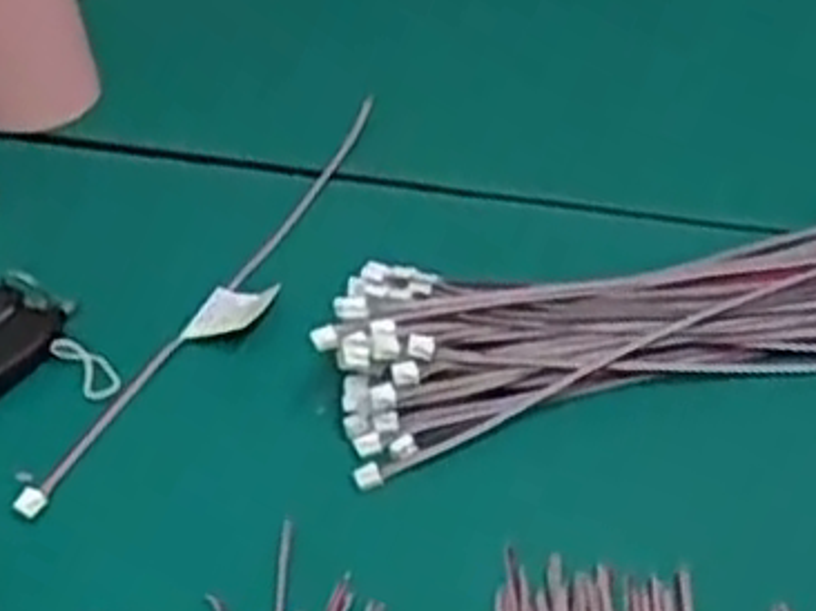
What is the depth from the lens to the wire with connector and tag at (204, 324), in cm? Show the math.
Edge pixels: (371, 110), (14, 515)
True size across the line of sight ≈ 23.8 cm
Size in the image = √((371 − 14)² + (515 − 110)²) = 540 px
Focal length ≈ 1380 px
Distance from the camera = focal length × true size ÷ size in the image = 1380 × 23.8 ÷ 540 = 60.8 cm
